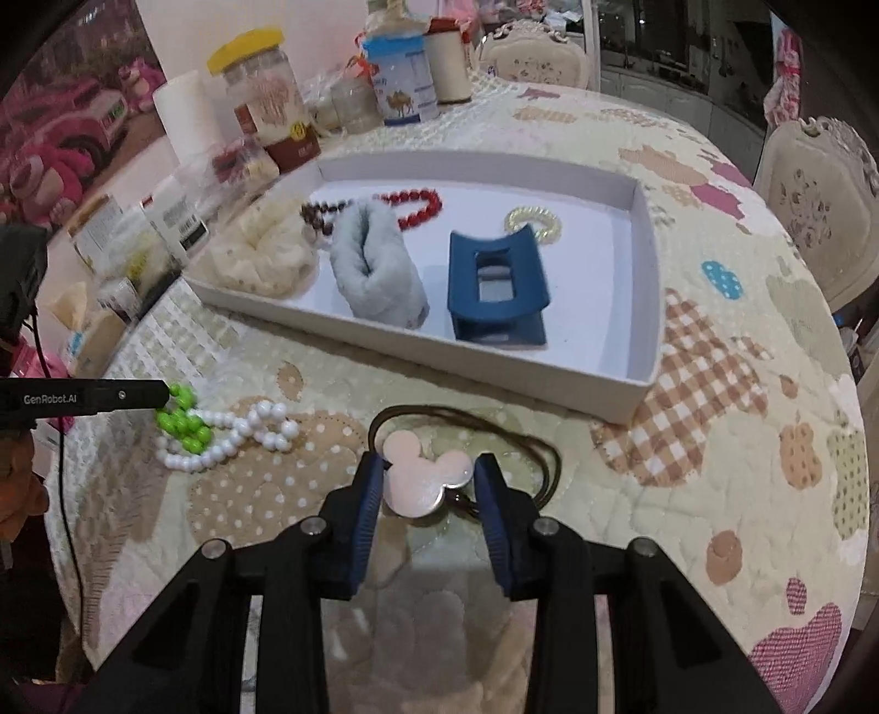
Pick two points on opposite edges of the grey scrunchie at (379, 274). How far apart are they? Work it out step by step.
Real span ≈ 4.0 cm
Edge pixels: (336, 282), (409, 254)
Span in the image = sqrt((409 - 336)^2 + (282 - 254)^2) = 78 px
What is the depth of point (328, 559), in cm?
6.8
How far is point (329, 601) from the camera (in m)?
0.115
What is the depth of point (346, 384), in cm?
17.4
